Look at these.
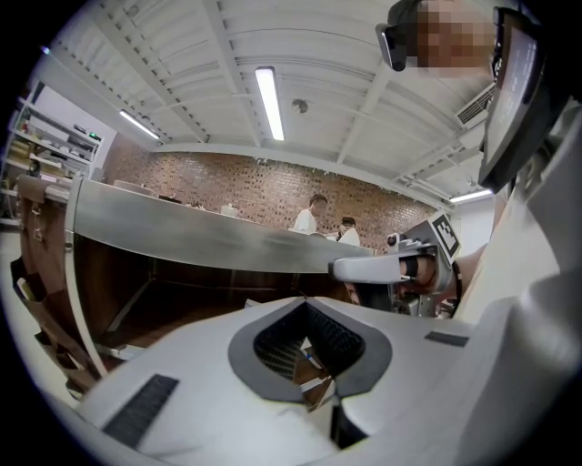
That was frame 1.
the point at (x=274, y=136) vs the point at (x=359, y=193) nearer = The point at (x=274, y=136).
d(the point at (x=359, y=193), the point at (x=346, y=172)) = 0.44 metres.
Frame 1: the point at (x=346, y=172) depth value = 2.25 metres.
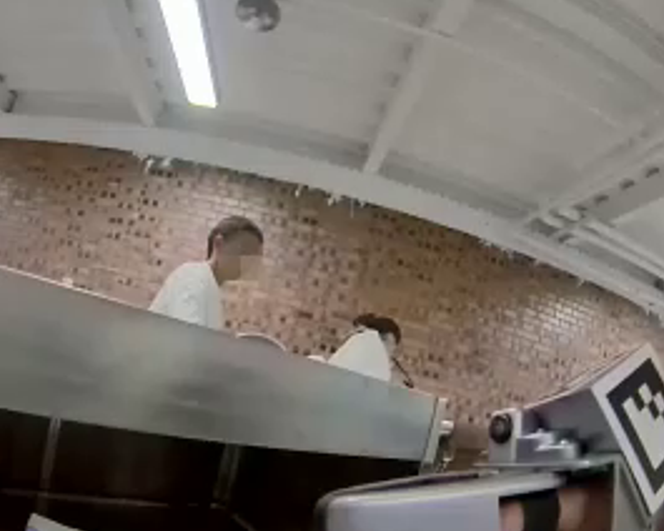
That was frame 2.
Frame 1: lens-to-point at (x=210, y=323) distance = 0.07 metres.
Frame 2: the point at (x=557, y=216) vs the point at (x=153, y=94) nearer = The point at (x=153, y=94).
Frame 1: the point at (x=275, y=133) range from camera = 1.60 metres.
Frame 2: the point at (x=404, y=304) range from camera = 2.39 metres.
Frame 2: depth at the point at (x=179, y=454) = 0.56 metres.
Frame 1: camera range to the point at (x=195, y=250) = 0.17 metres.
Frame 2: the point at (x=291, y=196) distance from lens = 2.40 metres.
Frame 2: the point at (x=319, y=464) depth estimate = 0.50 metres.
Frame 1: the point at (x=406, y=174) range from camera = 1.93 metres.
